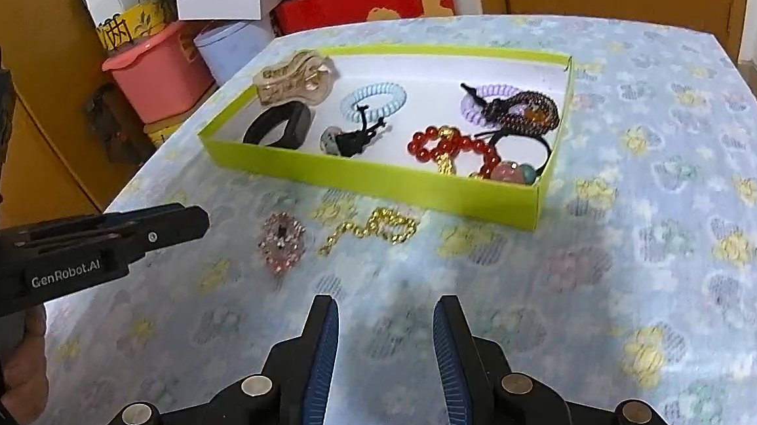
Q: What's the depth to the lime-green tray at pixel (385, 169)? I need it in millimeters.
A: About 228 millimeters.
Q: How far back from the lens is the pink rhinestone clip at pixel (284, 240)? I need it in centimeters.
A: It's 24.6 centimeters away.
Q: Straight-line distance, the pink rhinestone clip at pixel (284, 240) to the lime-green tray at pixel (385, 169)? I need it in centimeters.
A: It comes to 7.8 centimeters.
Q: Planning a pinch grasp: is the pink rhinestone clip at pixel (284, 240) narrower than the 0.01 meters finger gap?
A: no
